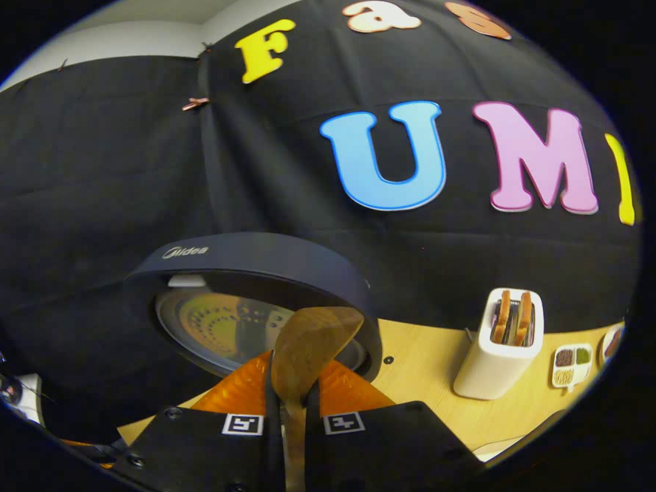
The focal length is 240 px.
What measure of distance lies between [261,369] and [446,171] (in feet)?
1.851

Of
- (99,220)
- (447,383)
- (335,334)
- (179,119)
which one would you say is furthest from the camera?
(179,119)

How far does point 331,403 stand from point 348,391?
0.037ft

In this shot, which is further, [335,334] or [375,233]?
[375,233]

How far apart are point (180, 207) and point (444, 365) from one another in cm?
109.0

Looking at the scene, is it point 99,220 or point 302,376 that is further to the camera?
point 99,220

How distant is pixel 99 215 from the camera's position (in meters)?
0.541

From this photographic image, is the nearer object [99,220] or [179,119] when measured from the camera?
[99,220]

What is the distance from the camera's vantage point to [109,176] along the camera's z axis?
55.9cm

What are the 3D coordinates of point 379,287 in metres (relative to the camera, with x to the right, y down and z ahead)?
(0.148, 0.130, 0.655)

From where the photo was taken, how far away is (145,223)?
0.716 meters

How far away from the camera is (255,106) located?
63.6 cm

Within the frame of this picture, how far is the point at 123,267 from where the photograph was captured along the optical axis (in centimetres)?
65.9

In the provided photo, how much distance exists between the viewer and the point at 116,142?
547 mm

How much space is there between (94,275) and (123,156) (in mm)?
545

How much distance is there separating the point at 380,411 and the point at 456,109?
629 mm

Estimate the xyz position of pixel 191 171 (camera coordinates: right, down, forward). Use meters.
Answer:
(-0.525, -0.341, 0.779)

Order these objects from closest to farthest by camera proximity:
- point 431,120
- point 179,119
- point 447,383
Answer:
point 447,383 < point 431,120 < point 179,119

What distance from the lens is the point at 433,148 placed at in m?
0.477

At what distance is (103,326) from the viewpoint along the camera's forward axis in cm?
55.3

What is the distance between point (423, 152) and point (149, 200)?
0.953 metres

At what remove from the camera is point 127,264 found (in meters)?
0.678

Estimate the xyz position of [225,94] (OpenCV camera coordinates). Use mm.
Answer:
(-346, -641, 641)
